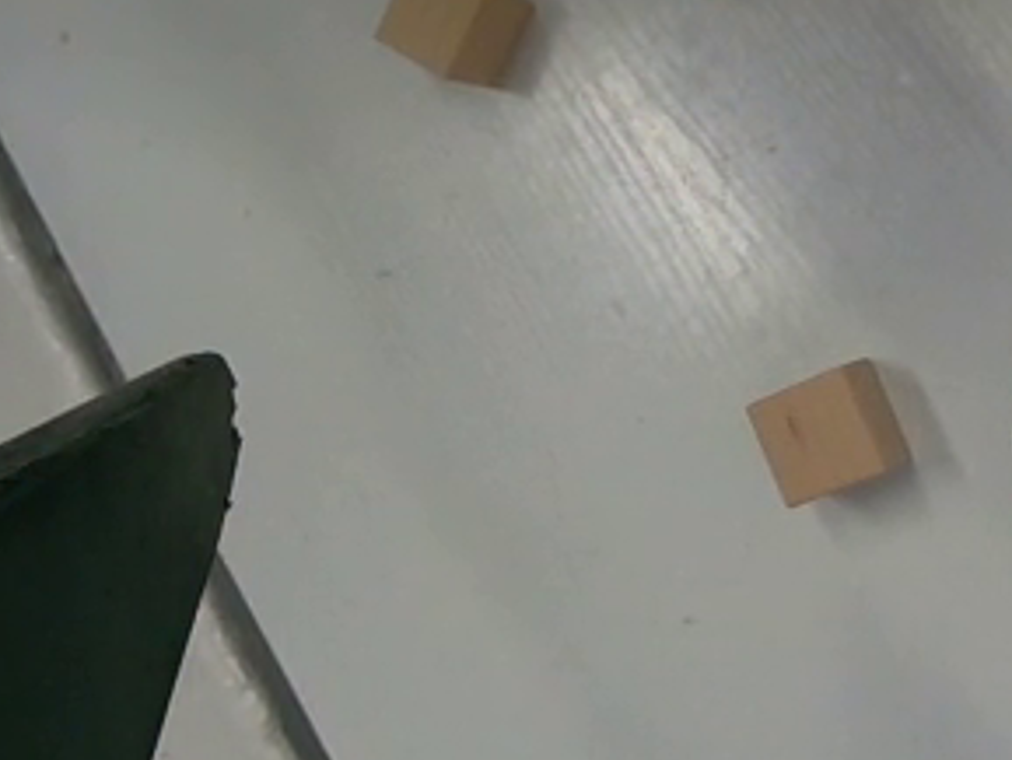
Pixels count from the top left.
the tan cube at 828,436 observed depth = 36 cm
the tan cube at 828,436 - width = 3 cm
